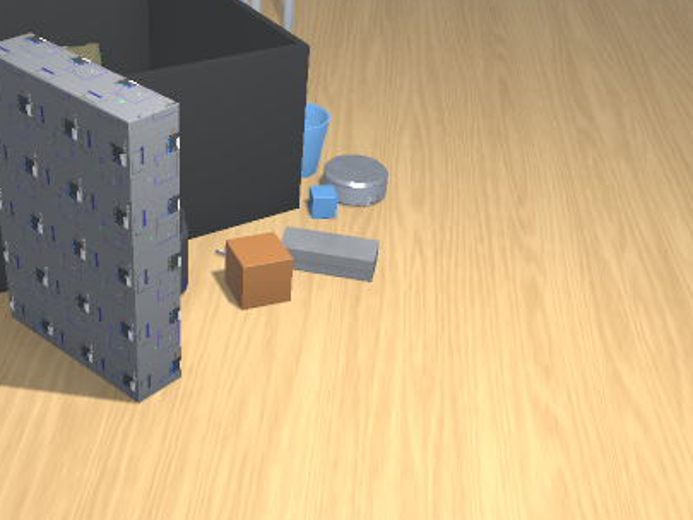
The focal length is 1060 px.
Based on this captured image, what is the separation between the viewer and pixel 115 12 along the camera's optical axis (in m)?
1.504

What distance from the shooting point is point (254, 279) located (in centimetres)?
114.5

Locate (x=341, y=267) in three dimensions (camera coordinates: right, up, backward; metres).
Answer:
(-0.006, -0.009, -1.223)

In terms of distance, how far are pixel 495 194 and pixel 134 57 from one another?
56.6 centimetres

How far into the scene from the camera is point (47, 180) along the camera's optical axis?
96.8 centimetres

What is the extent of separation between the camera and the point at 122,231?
3.030 ft

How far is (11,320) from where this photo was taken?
1113mm

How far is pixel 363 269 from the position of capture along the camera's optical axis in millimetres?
1219

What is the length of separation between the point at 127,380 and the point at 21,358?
0.125 metres

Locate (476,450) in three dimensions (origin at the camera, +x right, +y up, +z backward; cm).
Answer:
(12.5, -18.3, -100.5)

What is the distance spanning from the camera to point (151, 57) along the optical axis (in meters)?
1.567

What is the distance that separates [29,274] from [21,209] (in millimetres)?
74

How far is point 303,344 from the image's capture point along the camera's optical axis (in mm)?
1120

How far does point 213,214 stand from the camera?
127.3 cm

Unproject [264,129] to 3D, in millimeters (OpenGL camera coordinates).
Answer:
(-97, 155, -1254)
